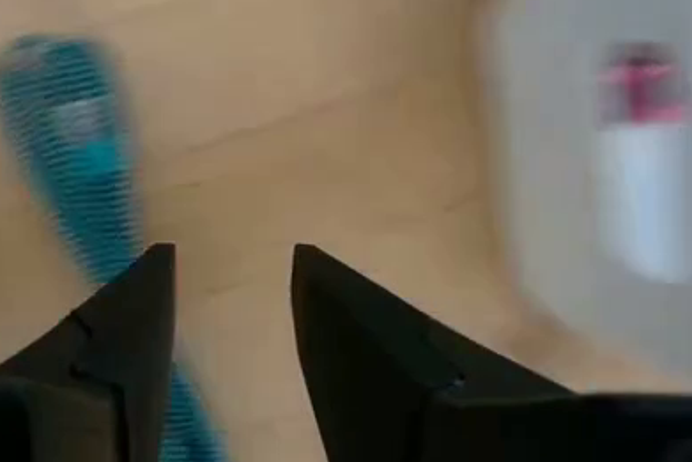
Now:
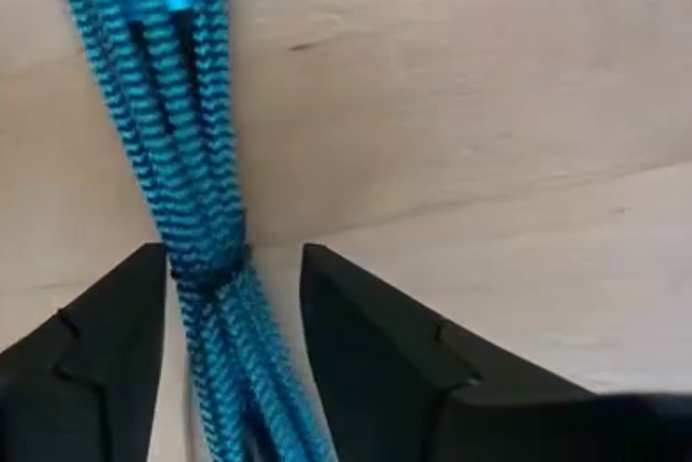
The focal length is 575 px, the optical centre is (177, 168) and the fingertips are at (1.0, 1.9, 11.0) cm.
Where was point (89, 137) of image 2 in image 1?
[38, 261]
